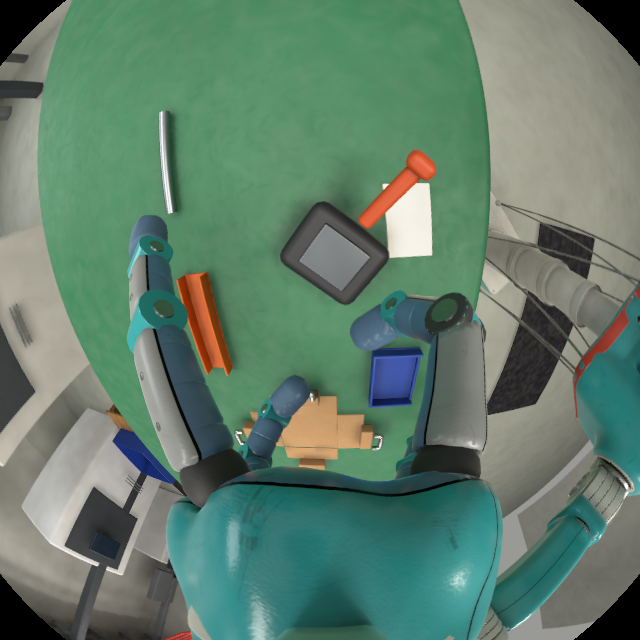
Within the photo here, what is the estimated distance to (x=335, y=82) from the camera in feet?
0.751

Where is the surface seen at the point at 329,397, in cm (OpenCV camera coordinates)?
(1.9, 15.8, 48.4)

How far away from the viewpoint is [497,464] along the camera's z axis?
2202 mm

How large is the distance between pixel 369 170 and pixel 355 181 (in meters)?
0.026

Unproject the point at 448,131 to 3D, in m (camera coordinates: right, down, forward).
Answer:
(0.186, -0.273, 0.248)

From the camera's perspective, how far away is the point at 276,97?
0.800 feet

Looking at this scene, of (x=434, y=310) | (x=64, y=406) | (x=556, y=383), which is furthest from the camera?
(x=64, y=406)

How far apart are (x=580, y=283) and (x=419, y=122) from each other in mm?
568

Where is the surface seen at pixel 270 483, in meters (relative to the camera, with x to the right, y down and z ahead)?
(-0.007, 0.022, 0.028)

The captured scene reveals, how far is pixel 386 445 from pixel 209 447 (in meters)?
0.640

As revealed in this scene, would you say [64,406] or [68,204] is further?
[64,406]

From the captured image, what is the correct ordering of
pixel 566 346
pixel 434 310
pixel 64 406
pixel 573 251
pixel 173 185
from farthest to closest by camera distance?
pixel 64 406
pixel 566 346
pixel 573 251
pixel 173 185
pixel 434 310

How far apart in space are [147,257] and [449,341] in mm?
89

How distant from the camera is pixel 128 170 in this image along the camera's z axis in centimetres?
28.9

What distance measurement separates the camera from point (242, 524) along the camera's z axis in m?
0.023

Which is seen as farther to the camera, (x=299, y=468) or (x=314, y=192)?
(x=314, y=192)

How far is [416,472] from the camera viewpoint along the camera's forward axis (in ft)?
0.132

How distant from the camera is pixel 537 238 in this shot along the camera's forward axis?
3.333 ft

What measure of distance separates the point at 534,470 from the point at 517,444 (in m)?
1.766

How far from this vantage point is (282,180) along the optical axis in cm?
30.6

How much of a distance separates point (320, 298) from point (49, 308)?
254.7cm

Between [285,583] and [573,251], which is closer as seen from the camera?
[285,583]

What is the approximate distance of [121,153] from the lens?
27.1 cm
